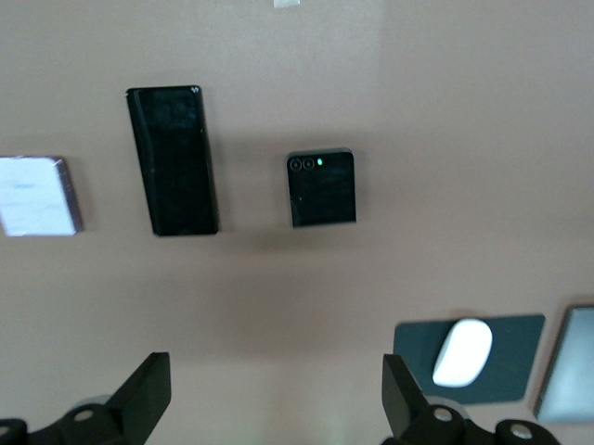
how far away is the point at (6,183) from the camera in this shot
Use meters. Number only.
0.366
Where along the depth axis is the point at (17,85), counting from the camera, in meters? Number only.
0.345
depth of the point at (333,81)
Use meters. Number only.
0.354
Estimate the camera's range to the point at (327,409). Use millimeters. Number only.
528
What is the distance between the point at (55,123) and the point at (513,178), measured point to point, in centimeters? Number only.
49.1
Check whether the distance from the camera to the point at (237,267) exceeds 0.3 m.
Yep
